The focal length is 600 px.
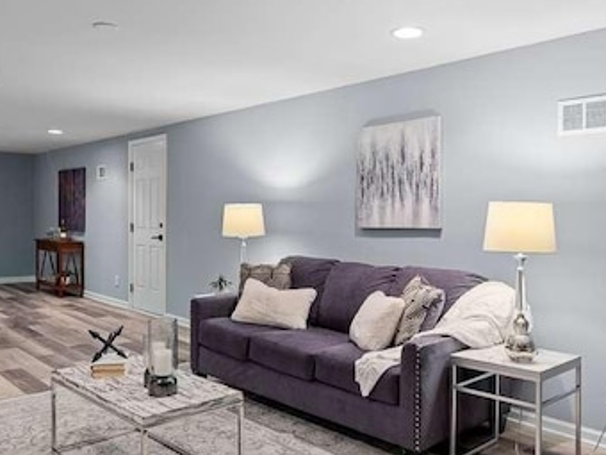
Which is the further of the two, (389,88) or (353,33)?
(389,88)

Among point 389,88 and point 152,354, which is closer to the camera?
point 152,354

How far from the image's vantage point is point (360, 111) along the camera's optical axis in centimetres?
446

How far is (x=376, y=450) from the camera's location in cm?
314

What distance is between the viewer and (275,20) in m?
3.10

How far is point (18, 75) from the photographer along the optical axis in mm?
4357

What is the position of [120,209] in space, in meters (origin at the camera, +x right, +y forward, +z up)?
(-2.37, 7.74, 0.23)

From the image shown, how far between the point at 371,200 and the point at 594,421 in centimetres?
198

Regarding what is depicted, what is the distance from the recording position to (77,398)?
12.9 feet

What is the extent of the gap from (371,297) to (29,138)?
20.3ft

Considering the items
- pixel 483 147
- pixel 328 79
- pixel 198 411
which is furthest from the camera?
pixel 328 79

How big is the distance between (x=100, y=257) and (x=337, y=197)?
4732mm

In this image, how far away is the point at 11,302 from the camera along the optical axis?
7.81 m

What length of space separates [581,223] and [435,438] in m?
1.41

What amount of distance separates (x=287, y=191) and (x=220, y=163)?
1099 millimetres

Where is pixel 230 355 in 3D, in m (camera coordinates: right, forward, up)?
(-0.48, 3.99, -0.86)

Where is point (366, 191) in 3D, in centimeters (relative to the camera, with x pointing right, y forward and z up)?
(46, 436, 26)

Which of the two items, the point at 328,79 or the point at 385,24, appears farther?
the point at 328,79

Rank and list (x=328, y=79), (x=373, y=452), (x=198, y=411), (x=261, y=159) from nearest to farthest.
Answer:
(x=198, y=411)
(x=373, y=452)
(x=328, y=79)
(x=261, y=159)

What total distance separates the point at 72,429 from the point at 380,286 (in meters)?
2.03

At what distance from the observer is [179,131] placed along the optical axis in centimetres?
648

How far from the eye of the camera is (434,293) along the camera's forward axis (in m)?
3.40

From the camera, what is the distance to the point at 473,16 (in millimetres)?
3014
